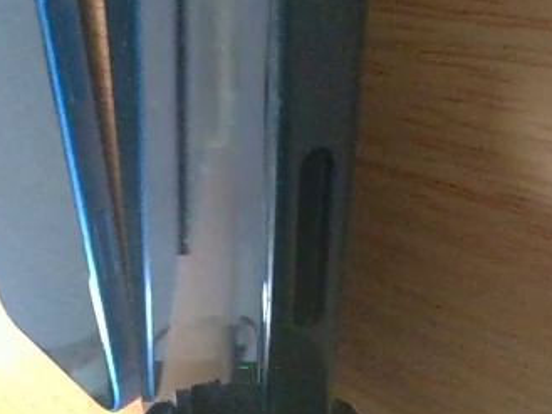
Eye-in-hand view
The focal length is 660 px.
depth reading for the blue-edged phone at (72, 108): 12.7 centimetres
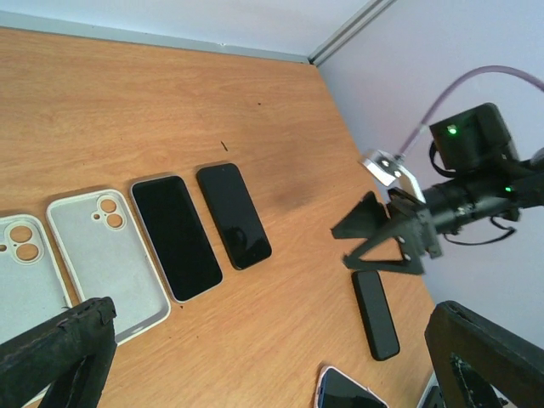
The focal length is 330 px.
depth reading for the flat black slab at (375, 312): 57.2 centimetres
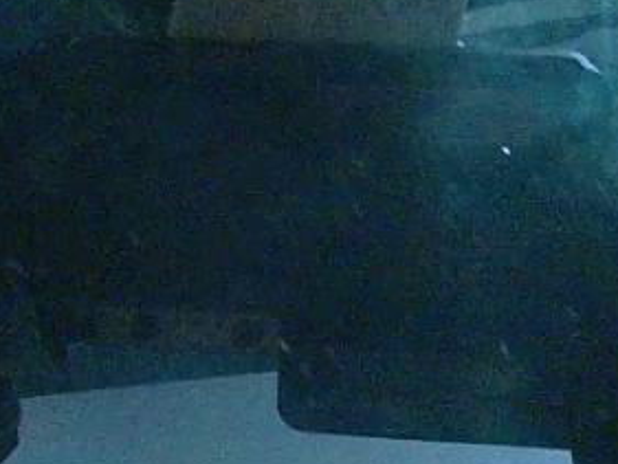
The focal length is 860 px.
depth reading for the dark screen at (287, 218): 7.0 centimetres
